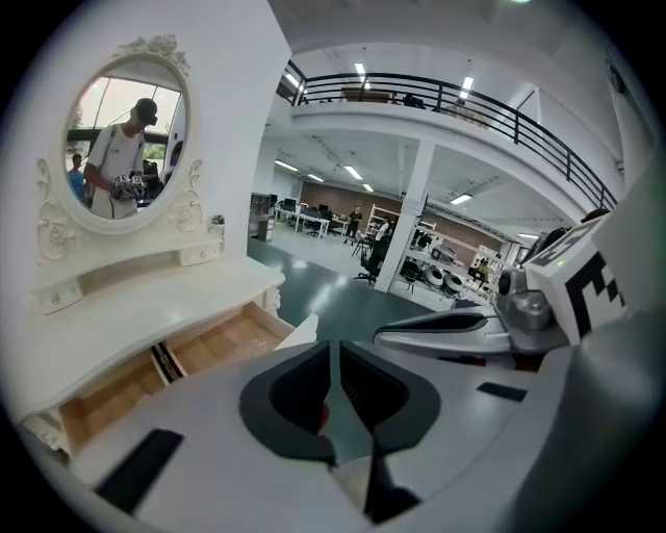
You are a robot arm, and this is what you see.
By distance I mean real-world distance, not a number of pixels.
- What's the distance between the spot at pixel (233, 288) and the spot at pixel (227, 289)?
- 21 millimeters
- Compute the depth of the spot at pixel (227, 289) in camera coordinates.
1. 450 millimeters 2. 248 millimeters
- 1. 450 millimeters
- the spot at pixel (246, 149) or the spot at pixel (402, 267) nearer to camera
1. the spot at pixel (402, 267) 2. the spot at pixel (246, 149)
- 2. the spot at pixel (246, 149)
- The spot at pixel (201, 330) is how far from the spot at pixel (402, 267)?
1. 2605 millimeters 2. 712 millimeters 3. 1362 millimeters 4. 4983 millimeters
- 1. 2605 millimeters
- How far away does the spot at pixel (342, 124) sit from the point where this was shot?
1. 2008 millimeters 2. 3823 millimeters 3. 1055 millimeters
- 1. 2008 millimeters
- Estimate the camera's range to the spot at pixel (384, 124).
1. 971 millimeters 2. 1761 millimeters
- 2. 1761 millimeters
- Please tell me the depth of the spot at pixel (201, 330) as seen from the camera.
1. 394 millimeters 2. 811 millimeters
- 1. 394 millimeters
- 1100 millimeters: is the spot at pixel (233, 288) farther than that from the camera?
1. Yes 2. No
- 2. No
